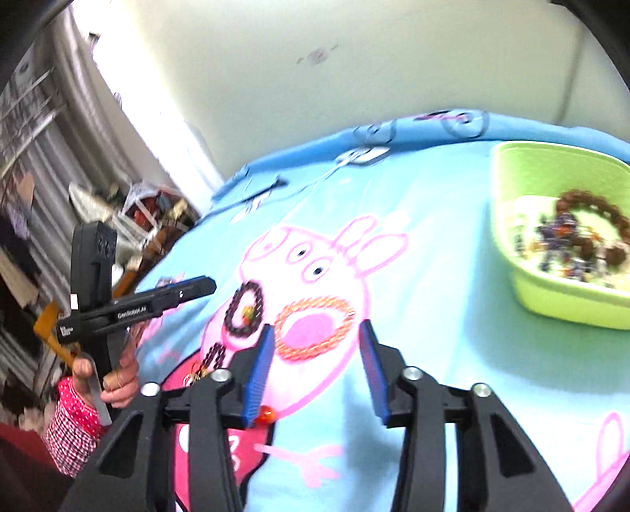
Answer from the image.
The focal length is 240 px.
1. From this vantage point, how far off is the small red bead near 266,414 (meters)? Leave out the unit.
0.138
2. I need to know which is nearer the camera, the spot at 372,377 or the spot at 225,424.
spot at 225,424
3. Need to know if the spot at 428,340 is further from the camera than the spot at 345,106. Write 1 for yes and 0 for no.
0
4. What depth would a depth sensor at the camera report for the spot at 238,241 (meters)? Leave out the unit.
0.371
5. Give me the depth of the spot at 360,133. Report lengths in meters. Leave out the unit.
0.375
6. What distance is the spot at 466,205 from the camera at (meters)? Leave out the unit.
0.195
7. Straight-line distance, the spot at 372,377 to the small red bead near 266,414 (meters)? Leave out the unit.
0.092
